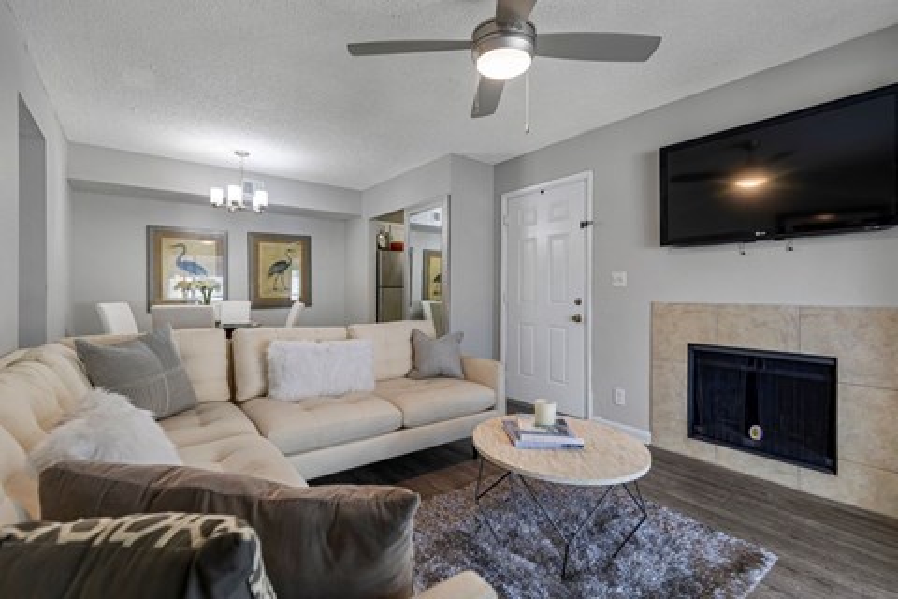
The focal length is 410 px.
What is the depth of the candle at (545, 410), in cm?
201.2
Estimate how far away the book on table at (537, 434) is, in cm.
185.0
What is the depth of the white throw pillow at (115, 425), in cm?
100.3
